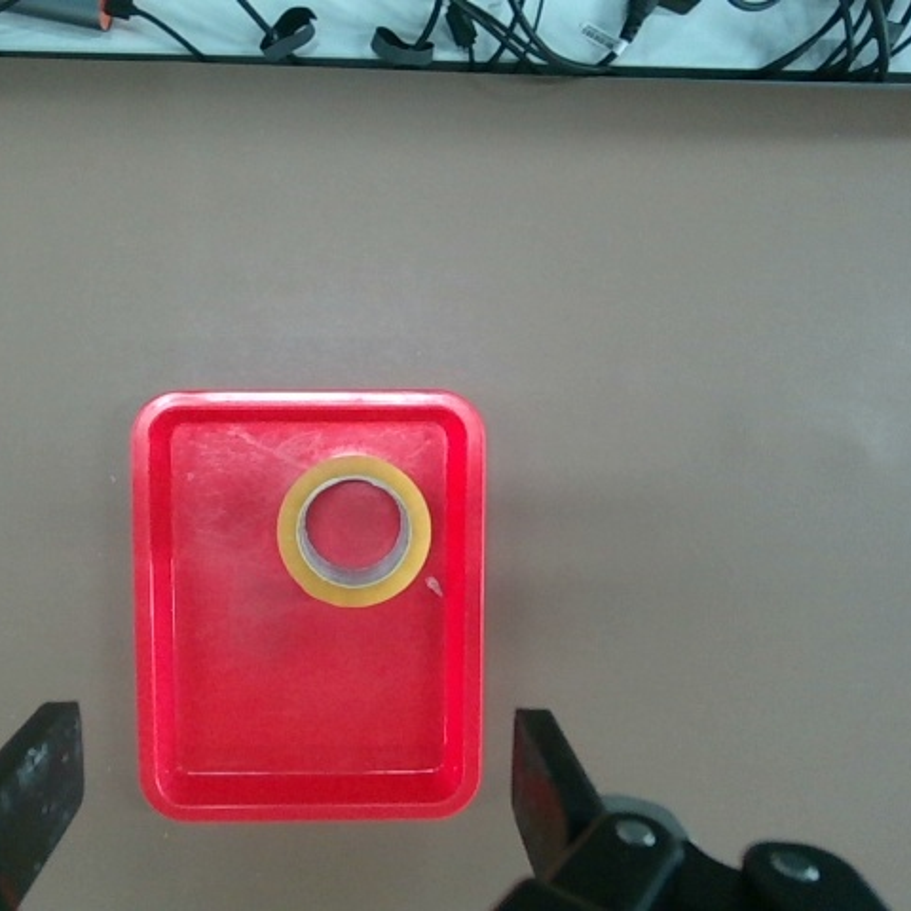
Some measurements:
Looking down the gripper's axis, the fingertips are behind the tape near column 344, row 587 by thirty-seven centimetres.
